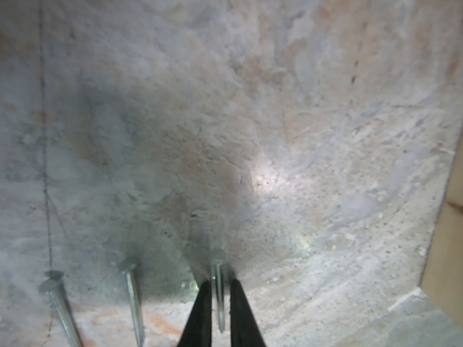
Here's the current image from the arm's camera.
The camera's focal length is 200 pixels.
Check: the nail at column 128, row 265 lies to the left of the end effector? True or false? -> true
